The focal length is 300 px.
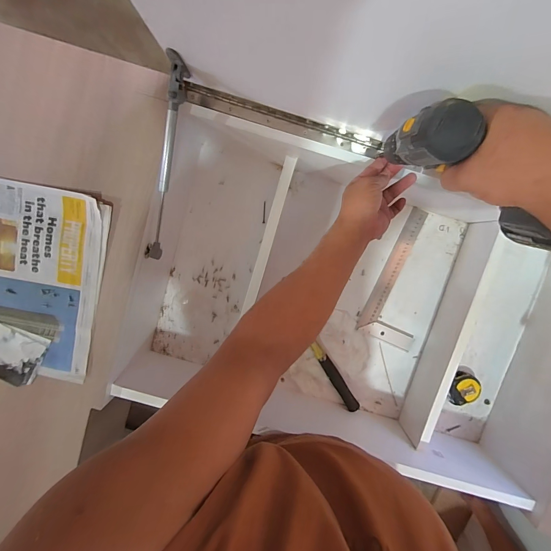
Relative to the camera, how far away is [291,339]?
0.373m

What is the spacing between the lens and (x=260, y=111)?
1.593 ft

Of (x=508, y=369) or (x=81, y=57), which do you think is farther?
(x=508, y=369)

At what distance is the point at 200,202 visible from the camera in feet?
2.143

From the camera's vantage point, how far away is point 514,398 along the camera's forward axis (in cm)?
63.6

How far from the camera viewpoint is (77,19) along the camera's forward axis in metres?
1.137

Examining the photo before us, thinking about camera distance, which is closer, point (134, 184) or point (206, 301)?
point (134, 184)

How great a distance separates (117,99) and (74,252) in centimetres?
25.0

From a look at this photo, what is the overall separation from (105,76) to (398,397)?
0.846 m

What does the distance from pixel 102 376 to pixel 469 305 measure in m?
0.756

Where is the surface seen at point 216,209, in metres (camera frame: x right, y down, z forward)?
(-0.129, -0.146, 0.660)

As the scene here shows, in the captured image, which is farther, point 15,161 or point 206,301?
point 206,301

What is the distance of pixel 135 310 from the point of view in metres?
0.532

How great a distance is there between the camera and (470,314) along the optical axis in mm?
690

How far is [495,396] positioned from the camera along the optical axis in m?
0.698

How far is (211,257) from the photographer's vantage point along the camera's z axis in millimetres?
669

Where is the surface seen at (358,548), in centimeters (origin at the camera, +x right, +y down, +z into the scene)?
(6.9, 22.7, 24.8)

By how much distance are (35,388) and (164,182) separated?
0.442m

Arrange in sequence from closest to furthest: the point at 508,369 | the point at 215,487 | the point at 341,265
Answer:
the point at 215,487
the point at 341,265
the point at 508,369

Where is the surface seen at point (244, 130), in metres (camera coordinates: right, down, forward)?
(-0.052, -0.241, 0.497)

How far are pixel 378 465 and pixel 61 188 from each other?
602 mm

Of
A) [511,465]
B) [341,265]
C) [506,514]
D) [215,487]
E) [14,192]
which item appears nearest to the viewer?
[215,487]

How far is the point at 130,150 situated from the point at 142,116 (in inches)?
2.10
